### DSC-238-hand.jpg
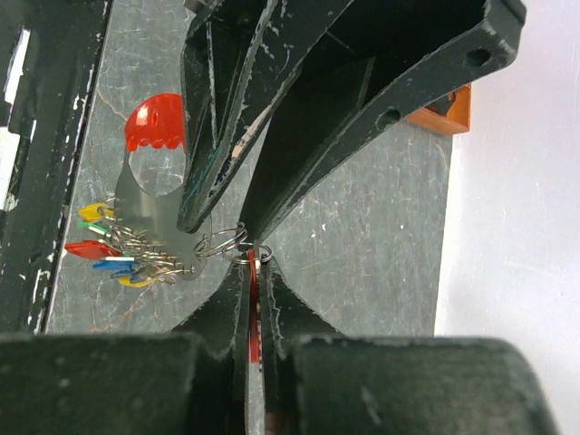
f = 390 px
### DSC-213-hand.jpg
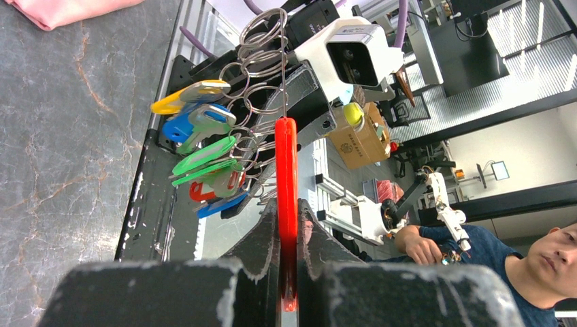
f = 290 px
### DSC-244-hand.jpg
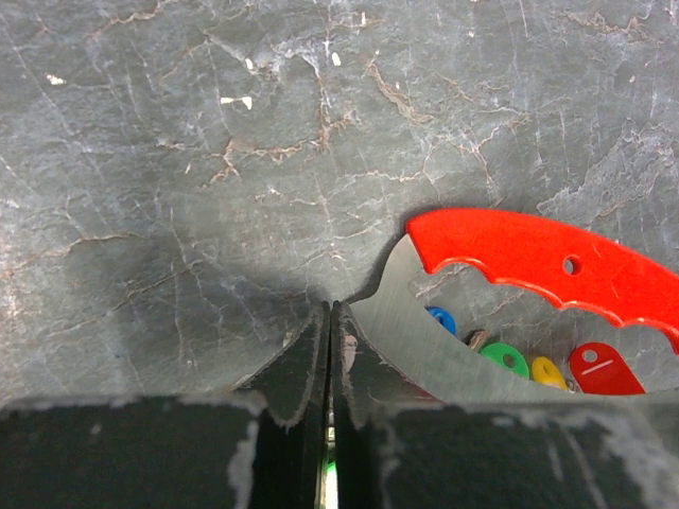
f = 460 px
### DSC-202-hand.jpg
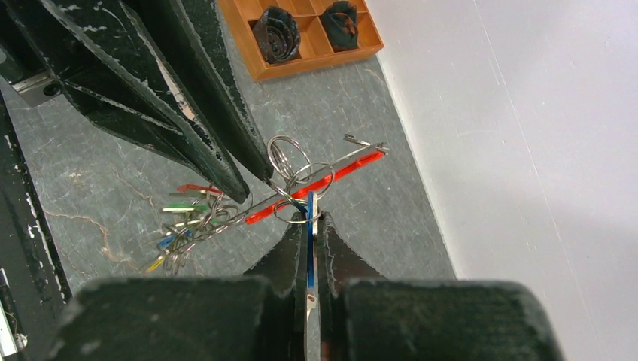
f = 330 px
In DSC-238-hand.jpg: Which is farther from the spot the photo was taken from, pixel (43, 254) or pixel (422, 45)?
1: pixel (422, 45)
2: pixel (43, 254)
2: pixel (43, 254)
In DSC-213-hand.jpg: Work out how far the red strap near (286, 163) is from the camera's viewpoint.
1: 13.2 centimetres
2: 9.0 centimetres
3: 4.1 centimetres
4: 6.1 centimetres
2: 9.0 centimetres
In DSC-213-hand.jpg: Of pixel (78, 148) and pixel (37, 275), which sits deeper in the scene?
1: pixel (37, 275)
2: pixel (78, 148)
2: pixel (78, 148)
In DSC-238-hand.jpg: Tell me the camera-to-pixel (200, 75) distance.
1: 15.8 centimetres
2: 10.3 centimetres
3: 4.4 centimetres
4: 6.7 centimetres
1: 15.8 centimetres
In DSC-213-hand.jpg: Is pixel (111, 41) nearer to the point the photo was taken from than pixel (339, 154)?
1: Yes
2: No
1: Yes
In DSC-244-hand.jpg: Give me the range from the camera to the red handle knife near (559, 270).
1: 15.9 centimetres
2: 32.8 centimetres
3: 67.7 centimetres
1: 15.9 centimetres
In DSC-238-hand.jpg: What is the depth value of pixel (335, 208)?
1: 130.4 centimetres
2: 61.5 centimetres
2: 61.5 centimetres
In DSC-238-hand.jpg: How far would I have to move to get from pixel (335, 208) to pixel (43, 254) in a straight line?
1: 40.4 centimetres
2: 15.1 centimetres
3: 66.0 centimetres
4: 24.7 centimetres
1: 40.4 centimetres
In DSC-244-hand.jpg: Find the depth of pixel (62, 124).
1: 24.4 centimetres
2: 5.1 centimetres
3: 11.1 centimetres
3: 11.1 centimetres
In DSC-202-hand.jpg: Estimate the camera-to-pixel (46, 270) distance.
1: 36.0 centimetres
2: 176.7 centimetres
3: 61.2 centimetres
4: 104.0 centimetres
1: 36.0 centimetres
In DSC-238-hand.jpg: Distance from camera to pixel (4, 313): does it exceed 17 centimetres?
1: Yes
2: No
1: Yes
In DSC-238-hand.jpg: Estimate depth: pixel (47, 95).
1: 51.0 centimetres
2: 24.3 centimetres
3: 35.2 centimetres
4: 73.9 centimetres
3: 35.2 centimetres
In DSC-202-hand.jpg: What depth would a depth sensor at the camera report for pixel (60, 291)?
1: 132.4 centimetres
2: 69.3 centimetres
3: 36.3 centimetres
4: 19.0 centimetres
3: 36.3 centimetres
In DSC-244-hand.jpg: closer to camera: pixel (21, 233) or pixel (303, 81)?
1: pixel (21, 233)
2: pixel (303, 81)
1: pixel (21, 233)
